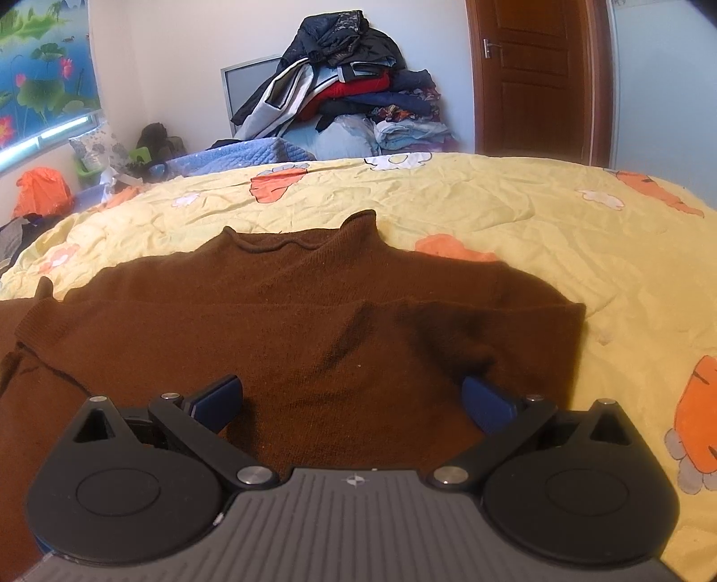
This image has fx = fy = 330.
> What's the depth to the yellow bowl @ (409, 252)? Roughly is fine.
I don't see a yellow bowl.
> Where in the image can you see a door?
(529, 75)
